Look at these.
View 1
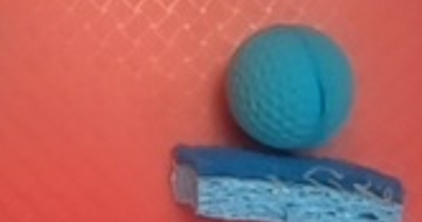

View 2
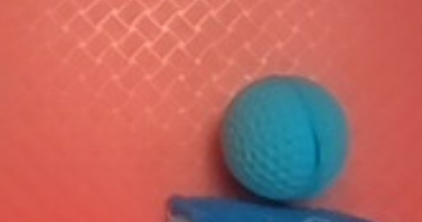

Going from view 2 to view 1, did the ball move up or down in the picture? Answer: up
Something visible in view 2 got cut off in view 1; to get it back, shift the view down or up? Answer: up
